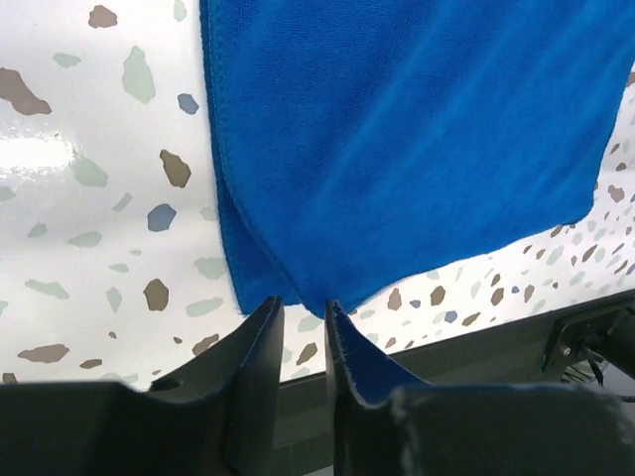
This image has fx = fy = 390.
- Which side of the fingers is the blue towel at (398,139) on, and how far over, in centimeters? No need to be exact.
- 5 cm right
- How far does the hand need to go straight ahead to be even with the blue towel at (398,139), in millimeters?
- 108 mm
